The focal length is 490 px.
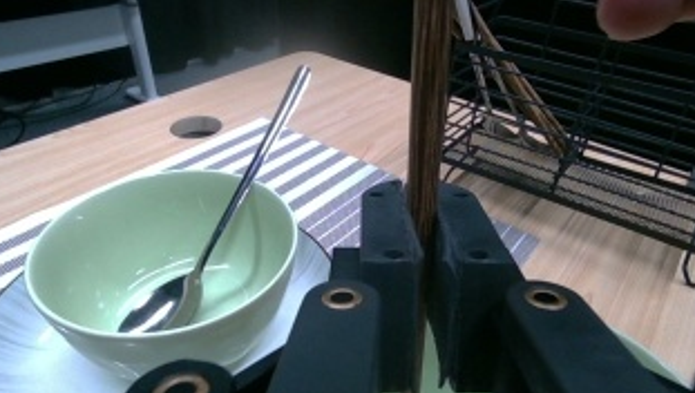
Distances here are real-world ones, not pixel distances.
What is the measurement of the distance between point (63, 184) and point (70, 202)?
28mm

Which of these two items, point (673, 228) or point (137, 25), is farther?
point (137, 25)

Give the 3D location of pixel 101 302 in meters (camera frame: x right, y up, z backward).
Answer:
(-0.128, -0.055, -0.257)

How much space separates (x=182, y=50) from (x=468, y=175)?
2.112 meters

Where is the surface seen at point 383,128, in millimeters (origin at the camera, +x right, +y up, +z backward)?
(38, 70, -500)

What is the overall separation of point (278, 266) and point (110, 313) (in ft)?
0.293

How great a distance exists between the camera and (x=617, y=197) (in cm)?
40.4

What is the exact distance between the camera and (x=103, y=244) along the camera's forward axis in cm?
26.4

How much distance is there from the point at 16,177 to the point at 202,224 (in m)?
0.216

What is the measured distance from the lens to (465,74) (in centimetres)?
37.3

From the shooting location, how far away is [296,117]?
514 millimetres

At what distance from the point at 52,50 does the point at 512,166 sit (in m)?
1.738

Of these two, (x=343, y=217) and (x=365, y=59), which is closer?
(x=343, y=217)

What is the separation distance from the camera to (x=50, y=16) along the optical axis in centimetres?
162.3

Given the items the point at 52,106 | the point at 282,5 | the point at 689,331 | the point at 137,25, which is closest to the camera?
the point at 689,331

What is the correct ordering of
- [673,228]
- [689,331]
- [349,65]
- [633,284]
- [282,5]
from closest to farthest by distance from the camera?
[689,331] < [633,284] < [673,228] < [349,65] < [282,5]

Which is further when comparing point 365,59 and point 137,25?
point 137,25

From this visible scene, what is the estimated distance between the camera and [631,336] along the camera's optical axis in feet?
0.943

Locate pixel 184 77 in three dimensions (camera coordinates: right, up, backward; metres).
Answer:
(-0.732, 0.539, -2.213)

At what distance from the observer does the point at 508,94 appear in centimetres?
35.7

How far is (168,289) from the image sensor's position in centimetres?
26.3

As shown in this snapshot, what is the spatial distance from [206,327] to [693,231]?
0.358m

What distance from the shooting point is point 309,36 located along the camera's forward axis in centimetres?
152.2
